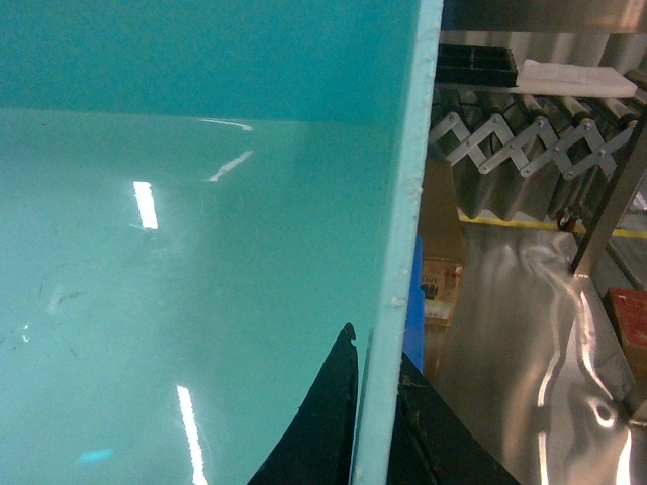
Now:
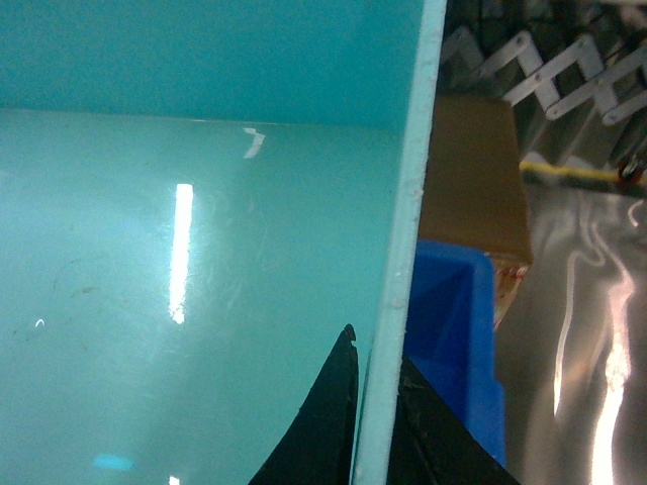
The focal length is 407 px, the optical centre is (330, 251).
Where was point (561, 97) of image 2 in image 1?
[488, 157]
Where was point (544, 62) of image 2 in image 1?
[471, 132]
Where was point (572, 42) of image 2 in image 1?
[489, 119]
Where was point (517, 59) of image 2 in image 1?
[452, 130]
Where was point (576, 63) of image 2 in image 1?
[494, 133]
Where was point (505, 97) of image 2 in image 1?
[447, 158]
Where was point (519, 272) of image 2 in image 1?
[456, 271]
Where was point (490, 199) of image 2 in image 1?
[435, 225]
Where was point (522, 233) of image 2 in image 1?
[457, 245]
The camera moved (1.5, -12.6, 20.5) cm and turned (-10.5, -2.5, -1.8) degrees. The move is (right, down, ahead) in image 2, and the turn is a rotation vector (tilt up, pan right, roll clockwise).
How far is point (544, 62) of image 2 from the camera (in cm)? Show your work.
In image 1: (471, 132)
Lens distortion: small
Corrected for the turn = (471, 132) rotated by (10.5, 2.5, 1.8) degrees = (508, 48)
Disparity in x = 508 − 544 = -36 px
Pixels from centre = 508 − 330 = 178 px
Depth = (focal length × move right − pixels from centre × move ahead) ÷ disparity = (407 × 1.5 − 178 × 20.5) ÷ (-36) = (610.5 − 3649) ÷ (-36) = -3038.5 ÷ (-36) = 84.4 cm
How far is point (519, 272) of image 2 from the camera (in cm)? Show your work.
In image 1: (456, 271)
Lens distortion: small
Corrected for the turn = (456, 271) rotated by (10.5, 2.5, 1.8) degrees = (477, 200)
Disparity in y = 200 − 272 = -72 px
Pixels from centre = 200 − 251 = -51 px
Depth = (focal length × move down − pixels from centre × move ahead) ÷ disparity = (407 × (-12.6) − (-51) × 20.5) ÷ (-72) = (-5128.2 − (-1045.5)) ÷ (-72) = -4082.7 ÷ (-72) = 56.7 cm
